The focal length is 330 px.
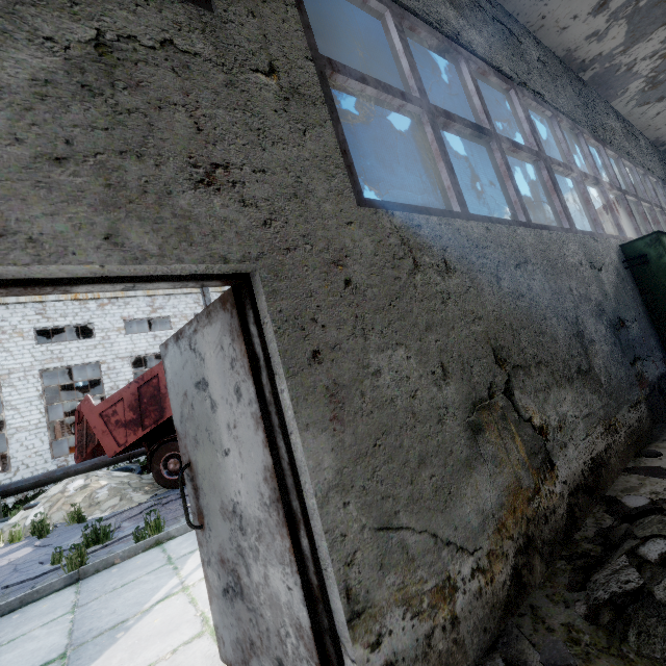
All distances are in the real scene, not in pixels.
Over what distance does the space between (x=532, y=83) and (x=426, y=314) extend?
5565 mm

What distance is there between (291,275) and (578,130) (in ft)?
25.2

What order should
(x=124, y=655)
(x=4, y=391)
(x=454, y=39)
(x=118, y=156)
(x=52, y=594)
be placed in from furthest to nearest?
(x=4, y=391)
(x=52, y=594)
(x=454, y=39)
(x=124, y=655)
(x=118, y=156)

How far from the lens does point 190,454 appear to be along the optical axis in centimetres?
227

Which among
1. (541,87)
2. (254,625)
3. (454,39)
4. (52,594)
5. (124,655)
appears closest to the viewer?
(254,625)

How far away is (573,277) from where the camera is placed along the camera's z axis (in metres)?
3.95

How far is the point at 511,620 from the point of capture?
73.9 inches

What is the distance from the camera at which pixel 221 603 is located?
2.13 metres

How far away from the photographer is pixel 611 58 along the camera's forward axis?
7539mm

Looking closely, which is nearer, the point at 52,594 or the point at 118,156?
the point at 118,156

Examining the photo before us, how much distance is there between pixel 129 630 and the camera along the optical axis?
3041 millimetres

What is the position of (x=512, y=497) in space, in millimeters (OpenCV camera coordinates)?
(1187, 1090, 2201)

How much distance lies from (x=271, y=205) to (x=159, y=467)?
9776 mm

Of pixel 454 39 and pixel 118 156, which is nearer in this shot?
pixel 118 156

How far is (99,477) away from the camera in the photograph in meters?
10.1

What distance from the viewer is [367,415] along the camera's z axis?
1.74 m

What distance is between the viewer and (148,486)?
394 inches

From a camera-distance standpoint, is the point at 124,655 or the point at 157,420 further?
the point at 157,420

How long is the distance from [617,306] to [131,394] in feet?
35.8

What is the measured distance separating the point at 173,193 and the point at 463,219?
2.42 metres

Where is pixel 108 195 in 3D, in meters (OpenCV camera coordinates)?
(-0.90, -0.55, 1.34)

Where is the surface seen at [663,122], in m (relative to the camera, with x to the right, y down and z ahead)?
(10.89, -6.95, 10.98)

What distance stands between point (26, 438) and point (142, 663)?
21997mm
